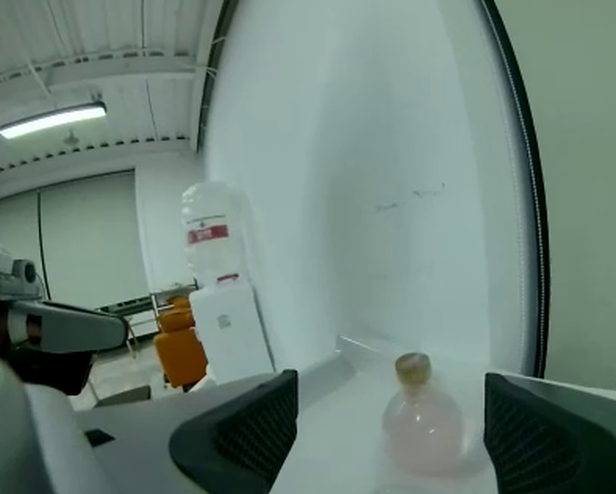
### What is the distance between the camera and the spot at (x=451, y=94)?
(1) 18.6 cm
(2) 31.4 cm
1

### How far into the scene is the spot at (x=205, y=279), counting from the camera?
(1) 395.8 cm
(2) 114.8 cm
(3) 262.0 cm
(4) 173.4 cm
2

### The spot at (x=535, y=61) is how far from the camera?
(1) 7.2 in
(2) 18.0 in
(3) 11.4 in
1

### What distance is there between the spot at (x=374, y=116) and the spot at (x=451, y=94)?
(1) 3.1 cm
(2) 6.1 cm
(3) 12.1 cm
3

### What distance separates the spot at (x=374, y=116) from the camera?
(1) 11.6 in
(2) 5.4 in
1

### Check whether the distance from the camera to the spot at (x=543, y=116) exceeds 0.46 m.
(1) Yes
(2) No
2

